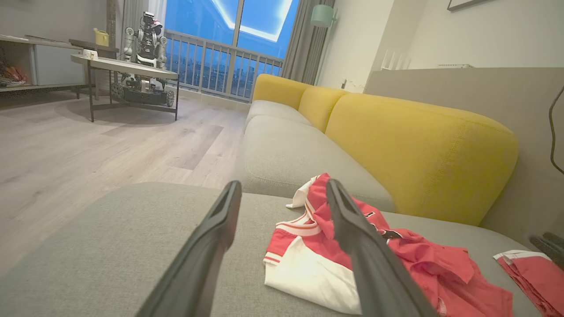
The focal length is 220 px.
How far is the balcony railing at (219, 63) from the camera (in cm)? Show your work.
True size: about 75.6 cm
Edge pixels: (212, 93), (224, 44)
Size in the image = sqrt((224 - 212)^2 + (93 - 44)^2) = 50 px
Depth = focal length * true size / size in the image = 220 * 75.6 / 50 = 332.6 cm
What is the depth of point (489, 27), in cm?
106.5
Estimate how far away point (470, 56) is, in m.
1.14
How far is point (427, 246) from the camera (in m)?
0.32
